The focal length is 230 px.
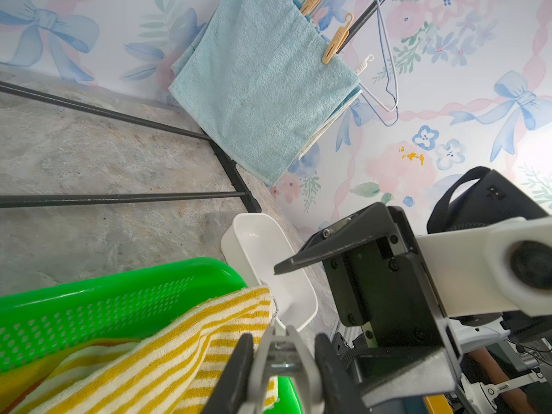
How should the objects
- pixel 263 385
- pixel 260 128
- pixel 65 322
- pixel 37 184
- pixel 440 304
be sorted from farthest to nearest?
pixel 260 128 > pixel 37 184 > pixel 65 322 > pixel 440 304 > pixel 263 385

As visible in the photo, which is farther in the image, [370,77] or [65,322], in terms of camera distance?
[370,77]

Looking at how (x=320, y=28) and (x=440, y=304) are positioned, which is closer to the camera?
(x=440, y=304)

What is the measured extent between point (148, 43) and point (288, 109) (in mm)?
336

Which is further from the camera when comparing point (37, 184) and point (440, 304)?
point (37, 184)

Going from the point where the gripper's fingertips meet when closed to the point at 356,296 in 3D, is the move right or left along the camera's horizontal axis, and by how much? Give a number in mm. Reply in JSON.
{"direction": "right", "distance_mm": 53}

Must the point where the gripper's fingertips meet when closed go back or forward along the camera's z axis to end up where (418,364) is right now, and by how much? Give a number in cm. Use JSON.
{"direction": "forward", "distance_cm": 1.9}

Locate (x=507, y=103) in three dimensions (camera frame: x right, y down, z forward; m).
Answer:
(0.570, -0.239, 0.540)

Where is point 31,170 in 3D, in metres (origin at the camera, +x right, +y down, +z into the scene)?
(-0.323, -0.046, 0.328)

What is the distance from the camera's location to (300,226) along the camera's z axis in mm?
845

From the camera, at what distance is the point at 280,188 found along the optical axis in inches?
33.81

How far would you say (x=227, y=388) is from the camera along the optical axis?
66 mm

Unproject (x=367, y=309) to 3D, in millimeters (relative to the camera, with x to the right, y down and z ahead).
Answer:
(67, 70, 163)

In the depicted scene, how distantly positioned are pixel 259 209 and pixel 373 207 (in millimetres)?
504

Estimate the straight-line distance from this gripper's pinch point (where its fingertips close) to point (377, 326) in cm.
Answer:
9.5

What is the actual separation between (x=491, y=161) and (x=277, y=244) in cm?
59.2

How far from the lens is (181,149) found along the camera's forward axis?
0.584 metres

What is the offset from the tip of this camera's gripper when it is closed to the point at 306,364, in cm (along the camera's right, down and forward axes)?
(0.5, -0.2, -1.7)

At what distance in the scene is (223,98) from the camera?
511 mm

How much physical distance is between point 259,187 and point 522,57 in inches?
28.88

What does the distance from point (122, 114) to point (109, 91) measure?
0.305 feet

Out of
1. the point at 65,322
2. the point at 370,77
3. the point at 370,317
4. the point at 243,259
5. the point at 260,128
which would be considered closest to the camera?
the point at 370,317

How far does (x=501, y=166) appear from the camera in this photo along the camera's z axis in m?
0.565

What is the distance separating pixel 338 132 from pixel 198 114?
0.424m

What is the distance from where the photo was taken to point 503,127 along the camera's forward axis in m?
0.551

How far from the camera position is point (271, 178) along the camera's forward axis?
0.547 metres

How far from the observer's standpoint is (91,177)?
38.1 centimetres
